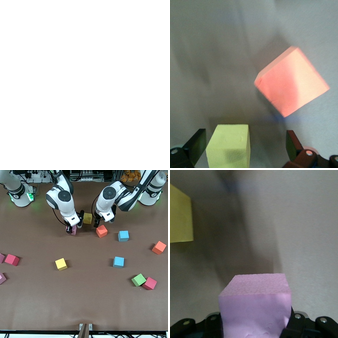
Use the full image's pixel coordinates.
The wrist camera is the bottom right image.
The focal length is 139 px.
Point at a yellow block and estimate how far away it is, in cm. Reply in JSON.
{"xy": [171, 210], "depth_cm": 13.7}
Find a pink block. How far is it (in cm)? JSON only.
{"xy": [255, 302], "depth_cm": 11.2}
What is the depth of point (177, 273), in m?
0.191
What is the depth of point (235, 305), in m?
0.113
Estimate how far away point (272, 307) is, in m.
0.113
